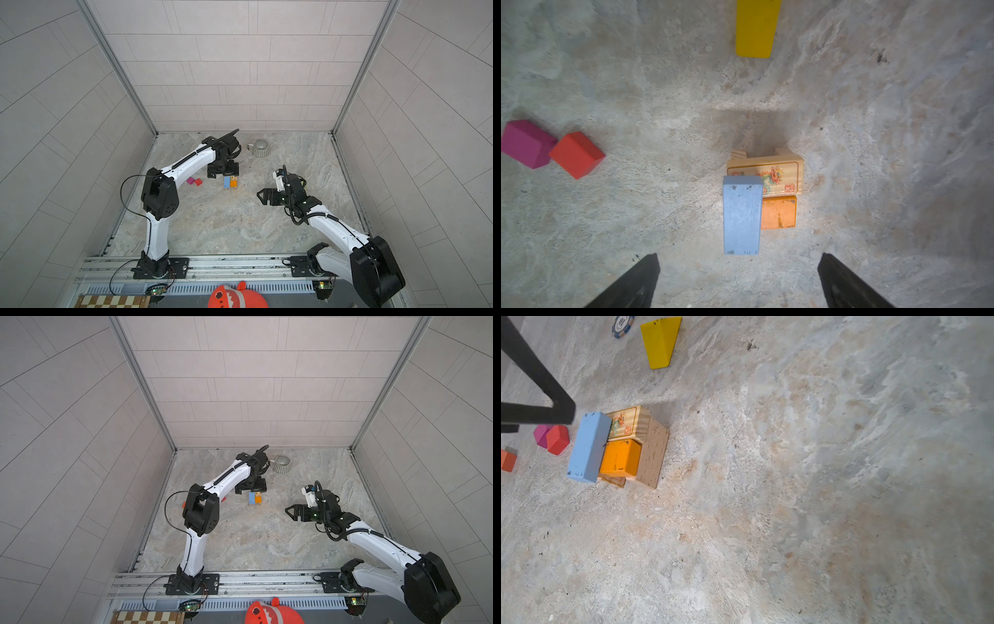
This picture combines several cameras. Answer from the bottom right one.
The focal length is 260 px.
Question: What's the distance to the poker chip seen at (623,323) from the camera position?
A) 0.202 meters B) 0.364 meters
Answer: B

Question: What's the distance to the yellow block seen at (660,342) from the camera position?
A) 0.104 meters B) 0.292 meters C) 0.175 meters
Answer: B

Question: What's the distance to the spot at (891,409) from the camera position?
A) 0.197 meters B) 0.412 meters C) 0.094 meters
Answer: A

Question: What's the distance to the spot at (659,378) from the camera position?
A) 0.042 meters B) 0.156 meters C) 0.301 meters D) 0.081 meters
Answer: C

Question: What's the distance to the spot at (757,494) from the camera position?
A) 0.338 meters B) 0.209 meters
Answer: B

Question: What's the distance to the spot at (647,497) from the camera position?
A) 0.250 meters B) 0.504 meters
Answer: A

